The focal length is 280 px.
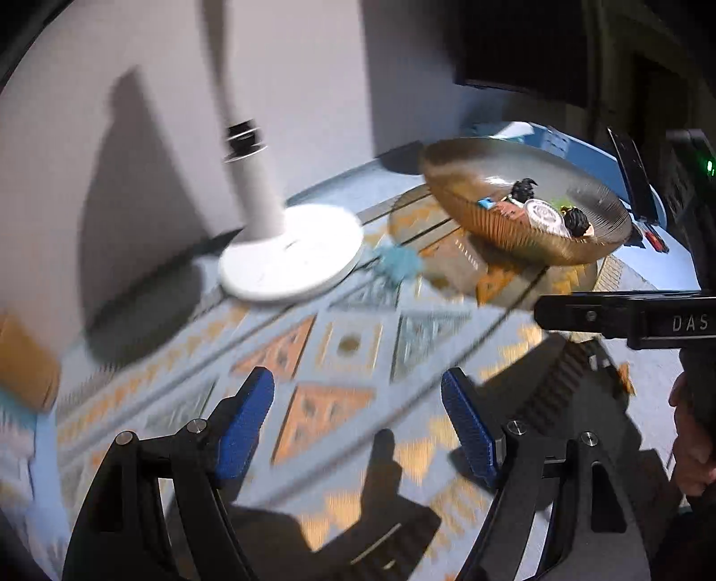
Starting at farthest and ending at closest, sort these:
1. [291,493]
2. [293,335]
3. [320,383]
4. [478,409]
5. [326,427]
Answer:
[293,335] > [320,383] > [326,427] > [291,493] > [478,409]

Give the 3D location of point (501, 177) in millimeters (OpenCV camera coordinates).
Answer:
(230, -190, 356)

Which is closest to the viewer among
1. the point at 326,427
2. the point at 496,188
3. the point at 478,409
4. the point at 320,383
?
the point at 478,409

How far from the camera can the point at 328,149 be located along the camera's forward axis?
0.346m

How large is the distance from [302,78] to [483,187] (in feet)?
0.966

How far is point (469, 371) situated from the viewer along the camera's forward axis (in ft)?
0.589

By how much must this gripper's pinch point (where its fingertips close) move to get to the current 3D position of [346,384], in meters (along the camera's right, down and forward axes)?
(-0.005, 0.025, 0.054)

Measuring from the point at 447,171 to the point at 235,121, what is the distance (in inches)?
10.64

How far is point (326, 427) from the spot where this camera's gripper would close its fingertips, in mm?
63

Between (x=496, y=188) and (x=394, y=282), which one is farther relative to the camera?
(x=496, y=188)

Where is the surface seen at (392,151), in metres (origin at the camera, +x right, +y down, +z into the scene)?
(0.064, -0.247, 0.411)

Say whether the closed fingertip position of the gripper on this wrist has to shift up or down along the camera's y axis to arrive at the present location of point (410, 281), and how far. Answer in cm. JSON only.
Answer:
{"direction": "up", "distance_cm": 5.0}

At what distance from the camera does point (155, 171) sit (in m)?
0.225

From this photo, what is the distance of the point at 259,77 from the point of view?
0.228 m

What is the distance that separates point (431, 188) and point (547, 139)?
19.29 inches

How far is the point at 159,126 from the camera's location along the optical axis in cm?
19.7

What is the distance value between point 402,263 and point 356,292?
0.049 m

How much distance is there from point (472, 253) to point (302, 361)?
0.194 m

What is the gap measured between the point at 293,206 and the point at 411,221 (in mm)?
160

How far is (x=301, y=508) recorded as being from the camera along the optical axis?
0.417 ft

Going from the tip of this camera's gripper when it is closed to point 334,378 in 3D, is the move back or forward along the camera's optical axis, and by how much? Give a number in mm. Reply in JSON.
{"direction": "forward", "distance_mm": 58}

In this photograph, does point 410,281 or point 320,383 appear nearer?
point 320,383

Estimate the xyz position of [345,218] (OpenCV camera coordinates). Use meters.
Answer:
(-0.011, -0.089, 0.298)

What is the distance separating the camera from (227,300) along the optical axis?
25.5cm

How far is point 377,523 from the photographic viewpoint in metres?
0.118

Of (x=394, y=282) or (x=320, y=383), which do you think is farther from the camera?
(x=394, y=282)

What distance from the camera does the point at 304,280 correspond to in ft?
0.782
